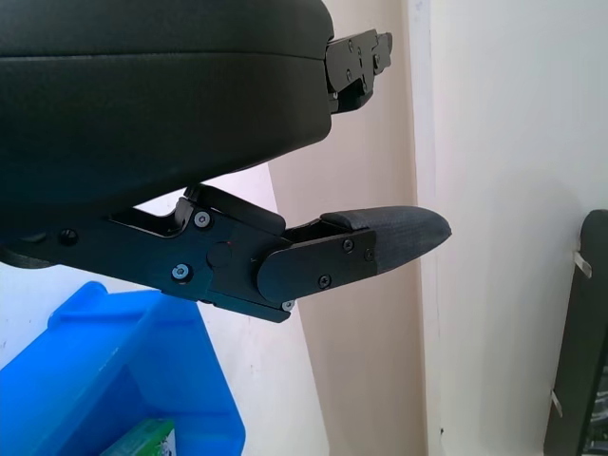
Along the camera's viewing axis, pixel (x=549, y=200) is 345 millimeters out.
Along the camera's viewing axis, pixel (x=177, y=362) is 203 millimeters out.
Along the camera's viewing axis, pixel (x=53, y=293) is 176 millimeters out.
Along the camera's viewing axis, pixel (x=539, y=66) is 307 millimeters out.
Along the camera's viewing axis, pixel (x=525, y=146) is 333 millimeters out.
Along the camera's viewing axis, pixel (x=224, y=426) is 216 millimeters out.
